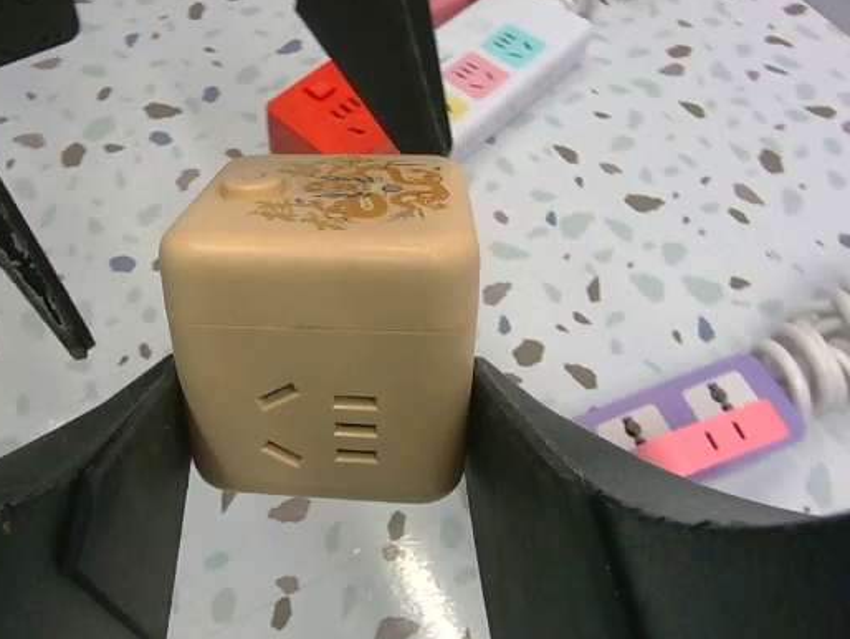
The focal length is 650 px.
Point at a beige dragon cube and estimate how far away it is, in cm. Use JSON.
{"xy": [323, 273], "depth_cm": 10.6}
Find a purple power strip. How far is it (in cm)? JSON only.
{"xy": [738, 381], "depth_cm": 31.8}
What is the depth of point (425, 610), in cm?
29.6
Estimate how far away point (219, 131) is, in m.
0.439
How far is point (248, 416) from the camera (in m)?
0.122
